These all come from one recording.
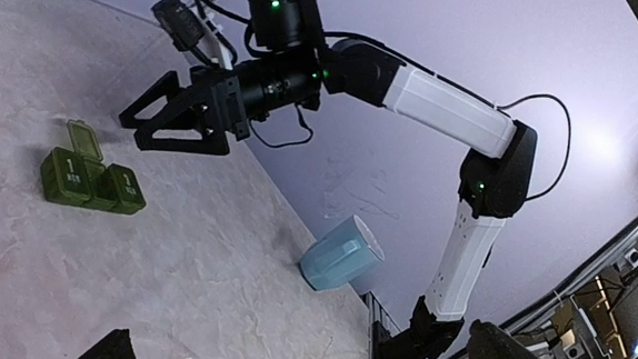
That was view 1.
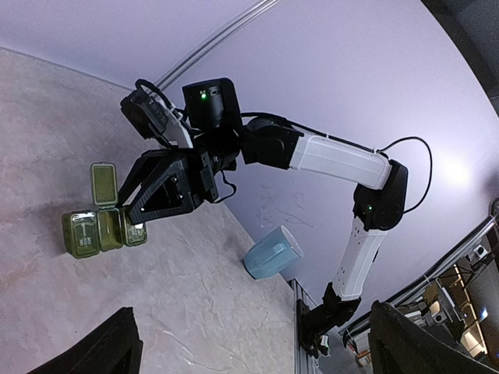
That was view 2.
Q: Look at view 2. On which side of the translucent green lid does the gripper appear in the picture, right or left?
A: right
